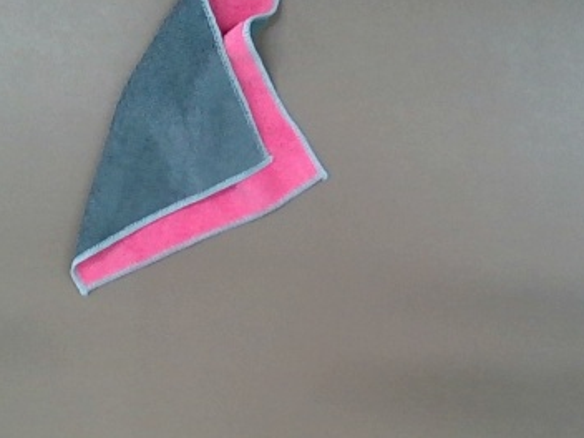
[INFO] pixel (113,95) depth from viewpoint (centimeters): 54
[INFO] depth of pixel (485,364) (centimeters): 58
[INFO] Distance (pixel (485,364), pixel (95,193)) (centimeters): 38
[INFO] measured depth of pixel (95,193) (centimeters): 55
[INFO] distance between pixel (123,105) and pixel (418,82) (centimeters): 25
[INFO] camera range to pixel (184,226) (centimeters): 56
